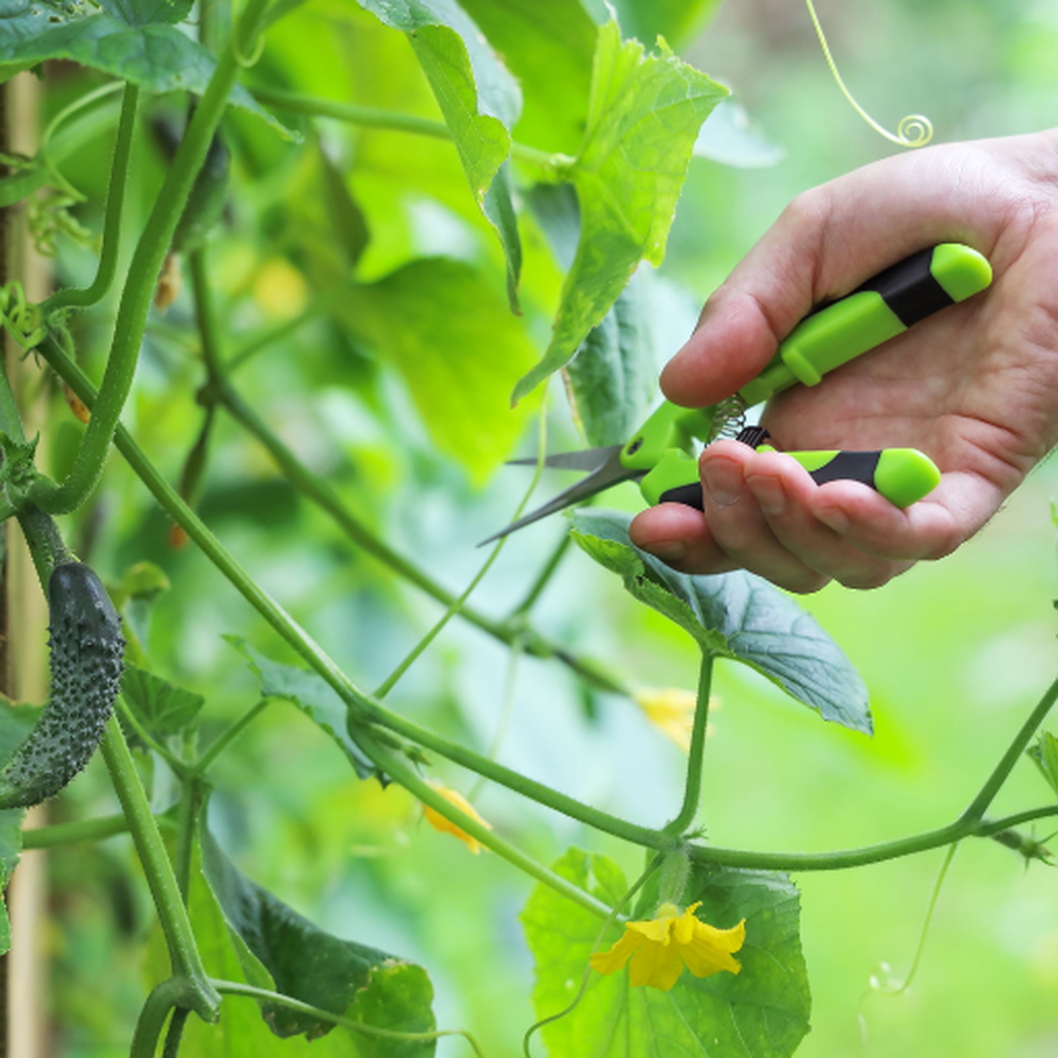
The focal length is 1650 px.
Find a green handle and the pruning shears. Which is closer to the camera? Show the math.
Green handle: at (821, 468), depth ≈ 46.3 cm
Pruning shears: at (786, 370), depth ≈ 51.9 cm
Comparison: 46.3 < 51.9
Closer to the camera: green handle
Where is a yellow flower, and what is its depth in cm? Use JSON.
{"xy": [672, 949], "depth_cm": 43.6}
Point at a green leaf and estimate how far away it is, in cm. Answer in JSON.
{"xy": [627, 180], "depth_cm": 46.9}
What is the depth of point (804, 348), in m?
0.512
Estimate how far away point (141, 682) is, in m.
0.485
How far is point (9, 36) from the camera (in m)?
0.397
